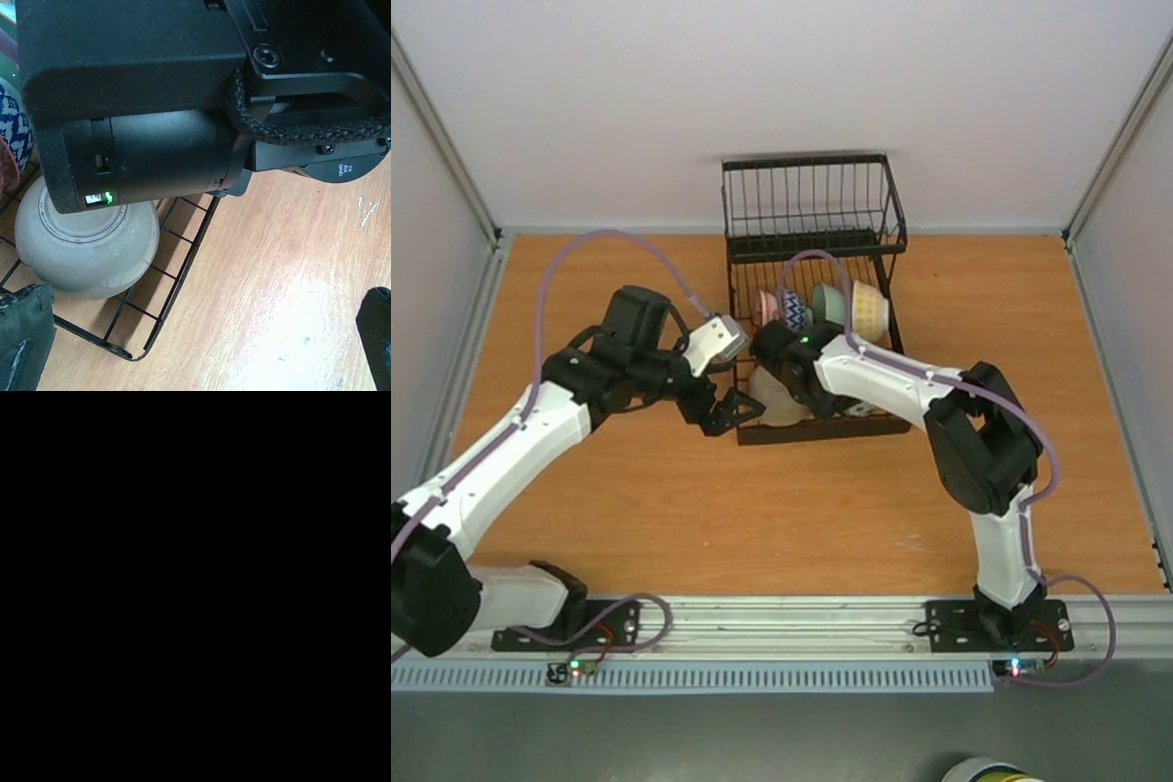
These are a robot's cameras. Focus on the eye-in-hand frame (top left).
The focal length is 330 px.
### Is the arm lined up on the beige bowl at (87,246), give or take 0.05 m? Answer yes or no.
no

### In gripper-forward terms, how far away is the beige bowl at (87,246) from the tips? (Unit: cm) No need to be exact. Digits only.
11

